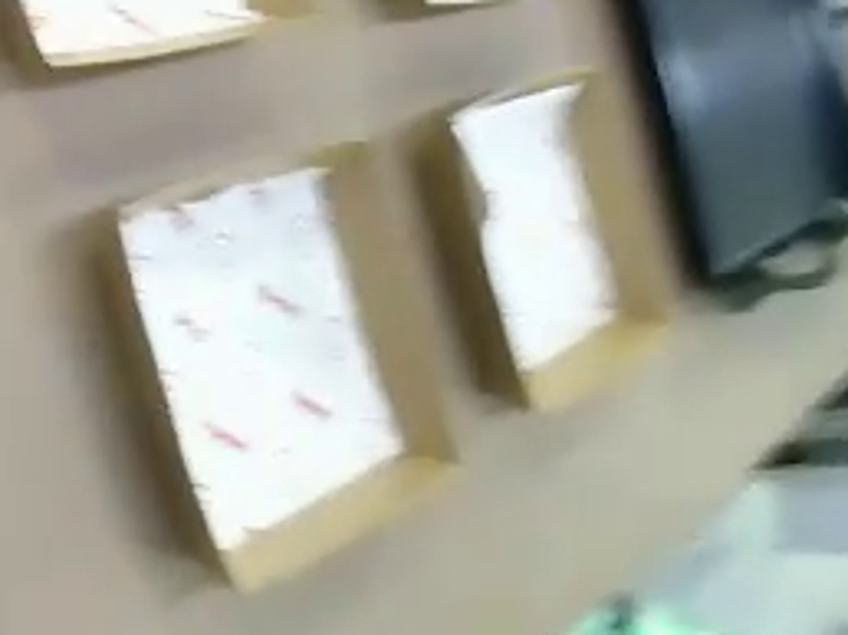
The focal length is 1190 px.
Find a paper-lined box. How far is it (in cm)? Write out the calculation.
Position in the image: (271, 294)
Endpoints: (235, 179), (344, 544)
Size in the image = √((344 − 235)² + (544 − 179)²) = 381 px
Physical size ≈ 14.9 cm
Depth = focal length × physical size ÷ size in the image = 1190 × 14.9 ÷ 381 = 46.5 cm
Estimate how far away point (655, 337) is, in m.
0.642
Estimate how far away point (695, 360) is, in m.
0.692
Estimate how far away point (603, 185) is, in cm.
62.3
